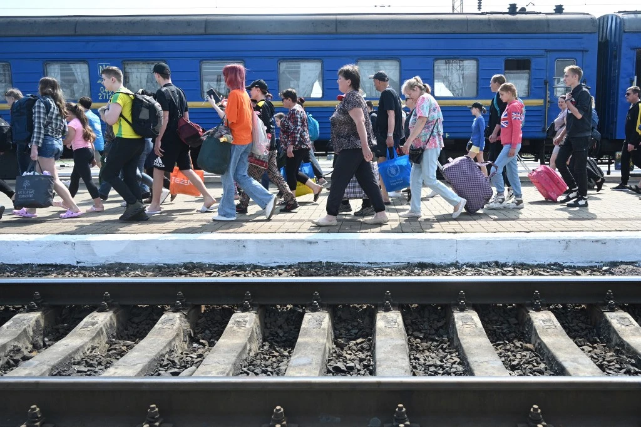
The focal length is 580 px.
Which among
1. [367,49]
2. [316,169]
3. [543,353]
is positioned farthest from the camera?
[367,49]

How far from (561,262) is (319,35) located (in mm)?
9267

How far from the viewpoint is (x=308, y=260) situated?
17.9ft

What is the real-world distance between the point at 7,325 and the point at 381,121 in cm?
543

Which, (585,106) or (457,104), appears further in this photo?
(457,104)

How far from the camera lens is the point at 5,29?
13234 millimetres

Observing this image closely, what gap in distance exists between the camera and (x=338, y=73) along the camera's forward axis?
6277 millimetres

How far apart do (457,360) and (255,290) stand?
158 centimetres

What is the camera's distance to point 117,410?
2822mm

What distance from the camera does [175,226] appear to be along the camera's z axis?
21.9 feet

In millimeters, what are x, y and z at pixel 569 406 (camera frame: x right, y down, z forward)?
(1173, 908, 2752)

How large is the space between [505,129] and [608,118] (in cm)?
737

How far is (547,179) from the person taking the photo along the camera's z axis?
896 cm

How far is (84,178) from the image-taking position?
339 inches

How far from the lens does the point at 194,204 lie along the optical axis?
9.45 m

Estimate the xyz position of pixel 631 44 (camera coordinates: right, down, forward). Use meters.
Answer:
(7.08, -3.85, 13.30)

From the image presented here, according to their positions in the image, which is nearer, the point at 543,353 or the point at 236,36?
the point at 543,353

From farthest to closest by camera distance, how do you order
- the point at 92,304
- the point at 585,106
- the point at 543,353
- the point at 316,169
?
the point at 316,169, the point at 585,106, the point at 92,304, the point at 543,353

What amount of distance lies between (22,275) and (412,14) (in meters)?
10.6

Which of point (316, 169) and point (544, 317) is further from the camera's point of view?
point (316, 169)

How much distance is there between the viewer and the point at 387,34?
13125 mm

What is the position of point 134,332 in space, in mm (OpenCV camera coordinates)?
(-1284, 825, 4039)

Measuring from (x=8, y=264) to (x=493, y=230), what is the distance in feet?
15.9
